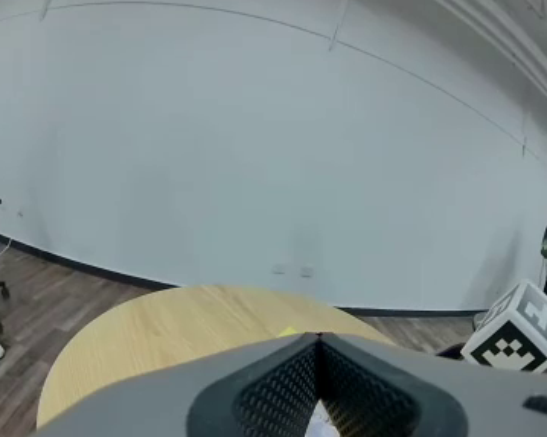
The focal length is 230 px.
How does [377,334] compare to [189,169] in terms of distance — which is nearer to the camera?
[377,334]

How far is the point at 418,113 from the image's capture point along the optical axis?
1.576 m

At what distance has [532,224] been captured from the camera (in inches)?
72.84

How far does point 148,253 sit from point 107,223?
0.396 m

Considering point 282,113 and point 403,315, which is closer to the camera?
point 282,113

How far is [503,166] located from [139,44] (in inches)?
138.66

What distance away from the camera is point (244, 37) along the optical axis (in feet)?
4.734

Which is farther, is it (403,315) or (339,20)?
(403,315)

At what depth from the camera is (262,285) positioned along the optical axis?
69.36 inches

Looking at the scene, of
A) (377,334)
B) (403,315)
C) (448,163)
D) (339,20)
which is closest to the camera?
(377,334)

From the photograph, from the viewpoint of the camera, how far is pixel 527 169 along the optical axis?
5.631 feet

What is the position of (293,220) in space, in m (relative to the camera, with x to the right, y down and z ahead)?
(0.143, 0.011, 1.683)

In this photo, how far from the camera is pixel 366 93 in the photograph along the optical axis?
153.9 centimetres

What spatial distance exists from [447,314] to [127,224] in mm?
3138

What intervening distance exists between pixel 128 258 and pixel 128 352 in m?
1.660

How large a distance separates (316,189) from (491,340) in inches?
61.70

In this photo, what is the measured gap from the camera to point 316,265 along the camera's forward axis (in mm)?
1755

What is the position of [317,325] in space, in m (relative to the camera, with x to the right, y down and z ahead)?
(0.090, 0.232, 0.464)

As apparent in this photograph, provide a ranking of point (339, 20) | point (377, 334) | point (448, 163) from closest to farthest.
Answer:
point (377, 334) → point (339, 20) → point (448, 163)

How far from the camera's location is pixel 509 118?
1604 millimetres

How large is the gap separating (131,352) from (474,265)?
9.328 ft

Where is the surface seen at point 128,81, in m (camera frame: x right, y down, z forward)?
(-1.080, -0.981, 1.457)

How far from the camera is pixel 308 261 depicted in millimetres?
1744
